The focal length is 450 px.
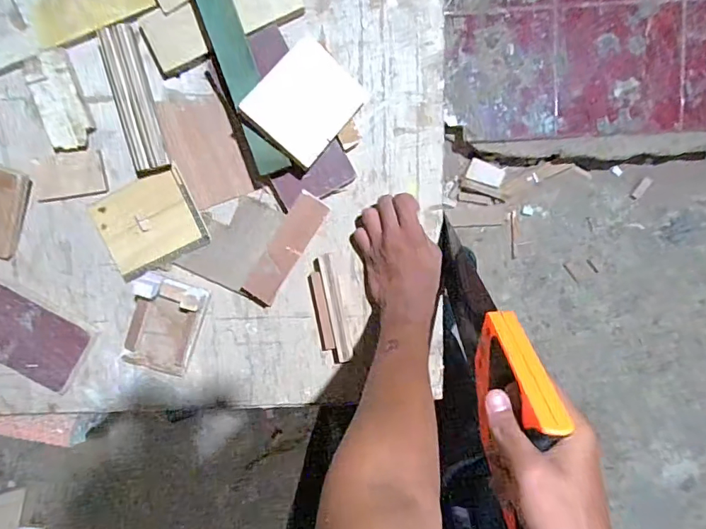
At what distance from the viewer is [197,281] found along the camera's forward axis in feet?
1.820

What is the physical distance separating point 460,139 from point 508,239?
310mm

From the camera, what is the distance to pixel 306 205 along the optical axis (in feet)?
1.705

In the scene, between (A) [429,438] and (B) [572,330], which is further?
(B) [572,330]

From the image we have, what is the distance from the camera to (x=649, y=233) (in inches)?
49.52

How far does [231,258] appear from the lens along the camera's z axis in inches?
21.39

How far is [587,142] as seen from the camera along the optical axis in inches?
44.21

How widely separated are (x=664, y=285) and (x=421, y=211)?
1074 mm

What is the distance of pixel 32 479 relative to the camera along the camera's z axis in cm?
140.0

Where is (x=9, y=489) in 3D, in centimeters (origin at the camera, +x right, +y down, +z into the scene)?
(-101.7, 66.5, 134.3)

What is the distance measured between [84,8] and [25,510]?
1536 mm

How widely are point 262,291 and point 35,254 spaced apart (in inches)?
11.12

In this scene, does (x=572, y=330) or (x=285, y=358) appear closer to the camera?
(x=285, y=358)

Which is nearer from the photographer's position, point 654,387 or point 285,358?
point 285,358

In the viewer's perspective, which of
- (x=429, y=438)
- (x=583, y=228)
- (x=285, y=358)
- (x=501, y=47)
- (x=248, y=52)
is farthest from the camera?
(x=583, y=228)

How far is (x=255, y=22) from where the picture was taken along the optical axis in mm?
500

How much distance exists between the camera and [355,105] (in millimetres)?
524

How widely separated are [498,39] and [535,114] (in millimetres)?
202

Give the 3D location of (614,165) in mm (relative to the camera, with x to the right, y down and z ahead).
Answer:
(695, -262, 1207)

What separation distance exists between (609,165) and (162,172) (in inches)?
44.18

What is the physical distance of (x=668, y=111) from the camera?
1.110m

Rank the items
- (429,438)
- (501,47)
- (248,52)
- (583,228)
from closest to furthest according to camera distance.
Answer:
(429,438)
(248,52)
(501,47)
(583,228)

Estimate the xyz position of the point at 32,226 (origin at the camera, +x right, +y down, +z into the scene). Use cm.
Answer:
(-38.5, -4.6, 54.6)
